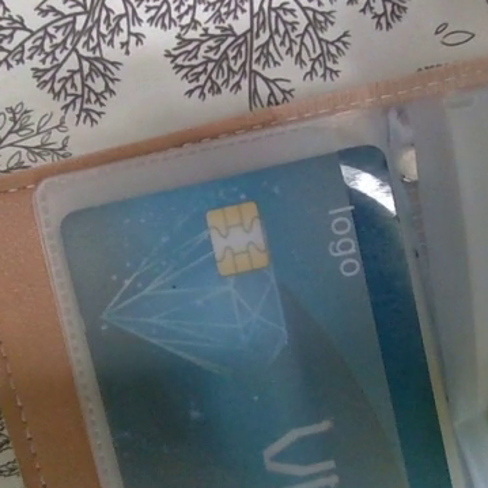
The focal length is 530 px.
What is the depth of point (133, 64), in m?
0.095
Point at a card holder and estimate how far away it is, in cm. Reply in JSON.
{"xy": [2, 222], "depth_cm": 9.0}
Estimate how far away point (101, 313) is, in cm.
8.7
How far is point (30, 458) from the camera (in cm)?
9.2
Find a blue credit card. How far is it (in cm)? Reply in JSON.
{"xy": [246, 301], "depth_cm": 8.7}
